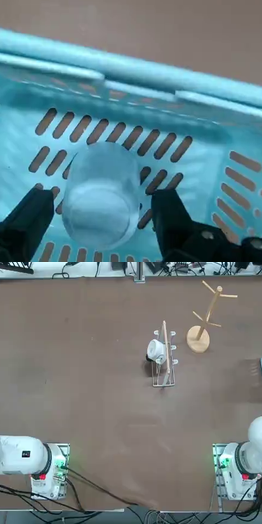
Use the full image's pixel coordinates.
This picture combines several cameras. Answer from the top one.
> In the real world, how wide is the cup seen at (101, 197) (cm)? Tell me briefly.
Close to 5.7 cm.
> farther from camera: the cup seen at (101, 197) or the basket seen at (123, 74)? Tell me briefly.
The cup.
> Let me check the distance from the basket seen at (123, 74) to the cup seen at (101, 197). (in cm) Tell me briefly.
That's roughly 9.9 cm.
